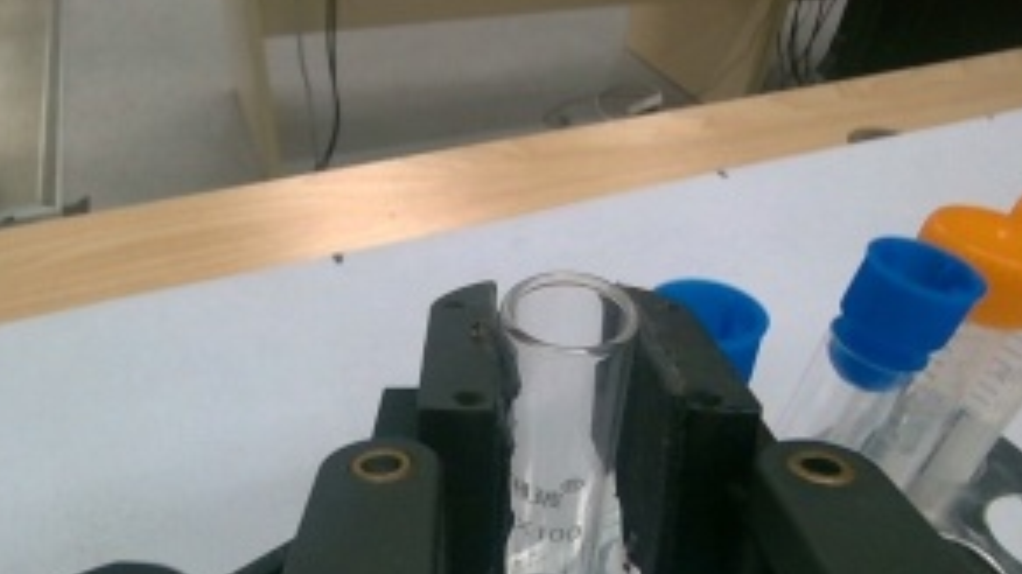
For a viewer looking at a mirror reflection of this photo, which item sits on the right-hand side, the tube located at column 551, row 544 or the blue cap located at column 915, row 288?
the tube
When a scanner sweeps this picture from top to bottom, does it reach the tube later than the blue cap located at column 915, row 288?
yes
If this image loads line by line from the top down, which of the blue cap located at column 915, row 288 or the tube appears on screen first?
the blue cap
Which side of the blue cap located at column 915, row 288, left or right from the camera's view, is nearer to the tube for a hand to reach in?
left
